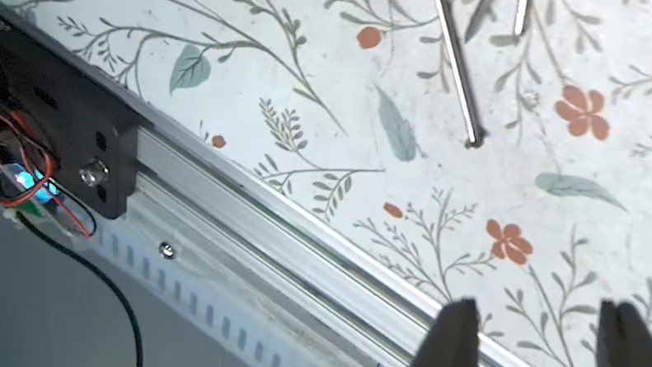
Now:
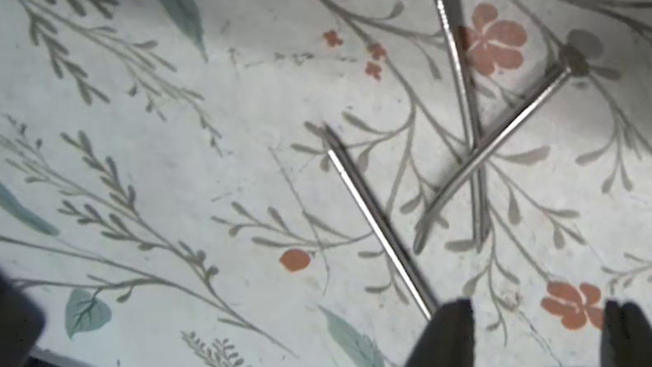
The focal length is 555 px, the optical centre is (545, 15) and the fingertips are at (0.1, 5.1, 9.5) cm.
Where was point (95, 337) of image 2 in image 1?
[190, 94]
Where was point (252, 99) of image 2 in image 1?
out of view
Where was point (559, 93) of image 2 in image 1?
out of view
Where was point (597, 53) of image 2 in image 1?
out of view
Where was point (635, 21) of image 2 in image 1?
out of view
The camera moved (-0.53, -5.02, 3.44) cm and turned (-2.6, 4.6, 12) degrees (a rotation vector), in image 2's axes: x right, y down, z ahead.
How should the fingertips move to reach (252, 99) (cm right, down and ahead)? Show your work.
Same point in image 1: out of view, so can't triangulate
Estimated depth ≈ 12.9 cm
Right of the camera ≈ -6.8 cm
Down from the camera ≈ 1.8 cm
Offset = (right, down, depth) − fingertips = (-6.8, 1.8, 12.9) − (0.1, 5.1, 9.5) = (-6.9, -3.3, 3.4) cm
If I closed now, would that point be between the fingertips? no
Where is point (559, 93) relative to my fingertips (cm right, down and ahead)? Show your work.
Same point in image 1: out of view, so can't triangulate
Estimated depth ≈ 11.3 cm
Right of the camera = (x − centre x) × depth / focal length = (559 − 545) × 11.3 / 555 = 0.3 cm
Down from the camera = (y − centre y) × depth / focal length = (93 − 15) × 11.3 / 555 = 1.6 cm
Offset = (right, down, depth) − fingertips = (0.3, 1.6, 11.3) − (0.1, 5.1, 9.5) = (0.2, -3.5, 1.8) cm
If I closed now, would that point be between the fingertips? no
